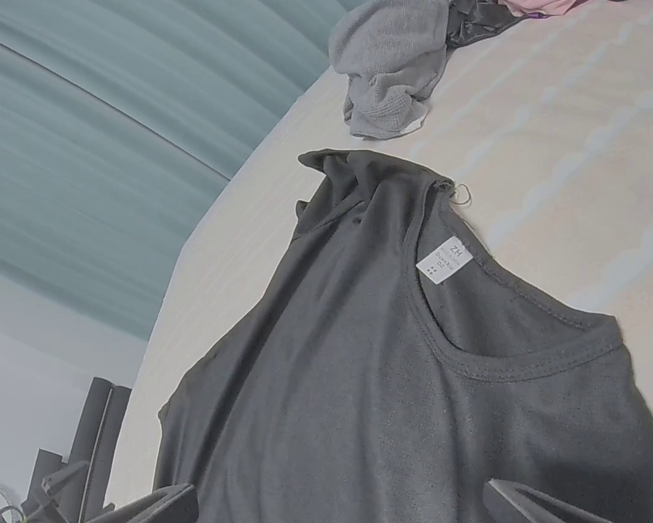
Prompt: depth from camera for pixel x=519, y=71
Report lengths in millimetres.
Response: I'd estimate 264 mm.

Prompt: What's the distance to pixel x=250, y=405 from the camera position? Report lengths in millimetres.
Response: 290 mm from the camera.

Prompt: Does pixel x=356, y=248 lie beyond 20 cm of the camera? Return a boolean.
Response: True

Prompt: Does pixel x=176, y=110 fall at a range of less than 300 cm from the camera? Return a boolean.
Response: True

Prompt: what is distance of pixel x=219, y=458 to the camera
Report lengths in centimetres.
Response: That's 28.6 cm.

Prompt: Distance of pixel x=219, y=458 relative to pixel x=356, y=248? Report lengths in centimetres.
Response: Best guess: 26.0 cm.

